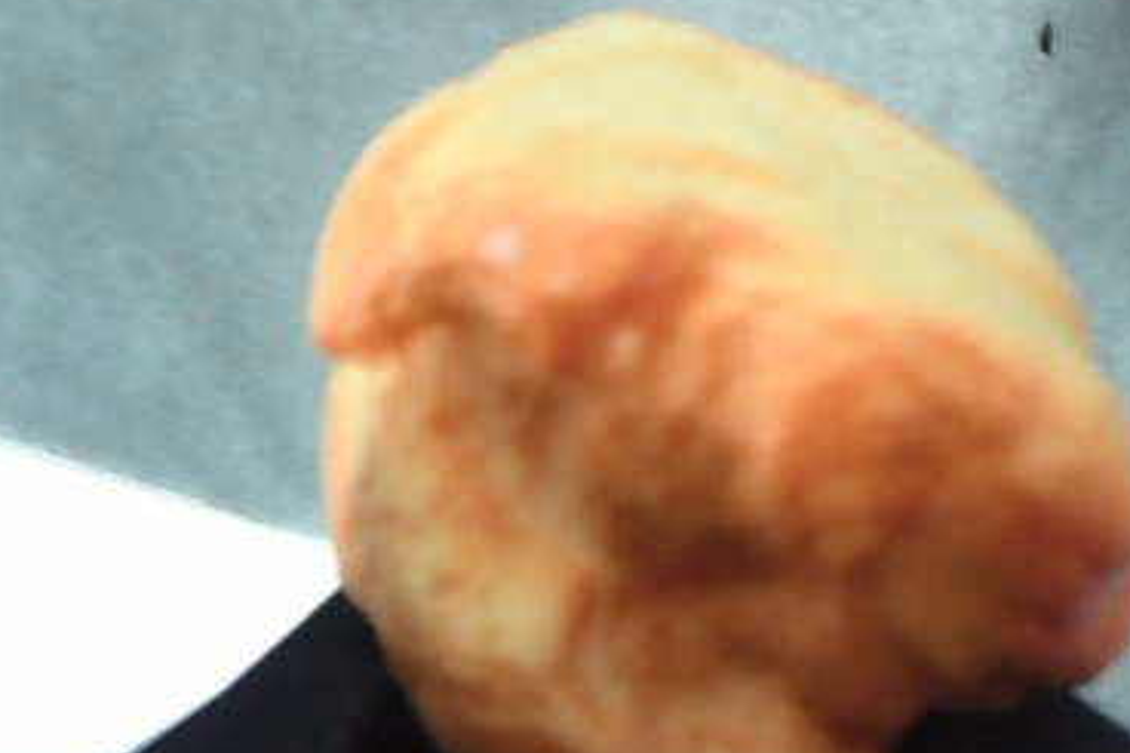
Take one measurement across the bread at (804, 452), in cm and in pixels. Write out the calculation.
True size ≈ 4.6 cm
Edge pixels: (345, 578), (1098, 372)
Size in pixels = √((1098 − 345)² + (578 − 372)²) = 781 px
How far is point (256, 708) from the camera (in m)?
0.084
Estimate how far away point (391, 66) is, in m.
0.285
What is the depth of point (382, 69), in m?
0.286
